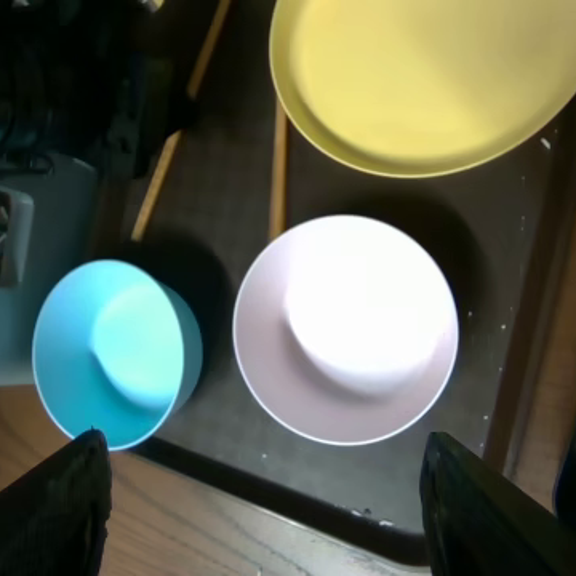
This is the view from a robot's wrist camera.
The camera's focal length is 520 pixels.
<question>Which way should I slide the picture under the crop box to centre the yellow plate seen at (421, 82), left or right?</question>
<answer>left</answer>
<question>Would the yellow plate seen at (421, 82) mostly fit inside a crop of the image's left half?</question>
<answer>no</answer>
